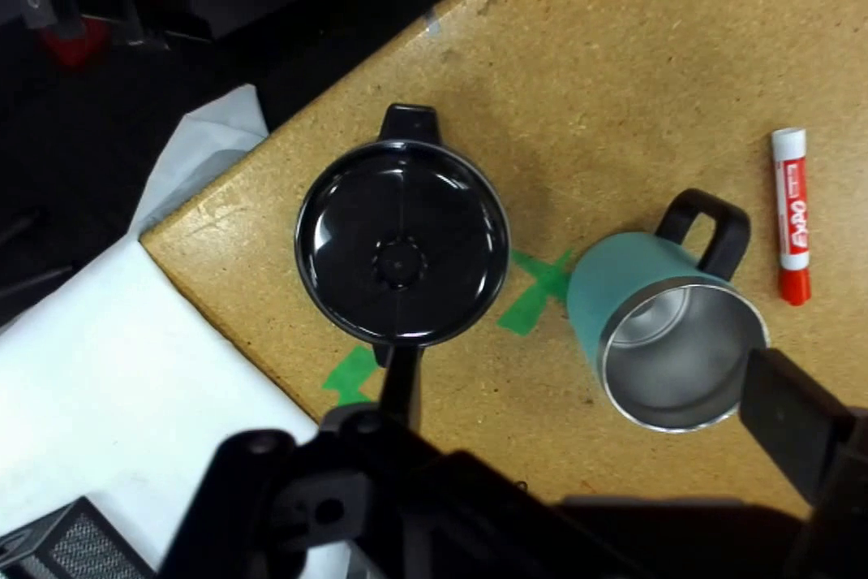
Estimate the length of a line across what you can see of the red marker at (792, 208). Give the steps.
Actual size ≈ 12.1 cm
Opposite edges: (788, 128), (797, 304)
Size in pixels = sqrt((797 - 788)^2 + (304 - 128)^2) = 176 px
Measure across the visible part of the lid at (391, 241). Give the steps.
Actual size ≈ 11.5 cm
Opposite edges: (296, 239), (508, 245)
Size in pixels = sqrt((508 - 296)^2 + (245 - 239)^2) = 212 px
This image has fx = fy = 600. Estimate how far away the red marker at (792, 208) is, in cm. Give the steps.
Depth = focal length * actual size / size in pixels = 600 * 12.1 / 176 = 41.2 cm
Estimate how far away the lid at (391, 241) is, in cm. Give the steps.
Depth = focal length * actual size / size in pixels = 600 * 11.5 / 212 = 32.5 cm
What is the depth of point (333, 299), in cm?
33.3
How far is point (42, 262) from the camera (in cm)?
119.3
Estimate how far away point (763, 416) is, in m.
0.150
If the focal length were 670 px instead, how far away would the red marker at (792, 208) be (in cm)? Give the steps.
Depth = focal length * actual size / size in pixels = 670 * 12.1 / 176 = 46.1 cm
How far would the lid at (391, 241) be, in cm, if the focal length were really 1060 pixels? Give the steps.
Depth = focal length * actual size / size in pixels = 1060 * 11.5 / 212 = 57.5 cm
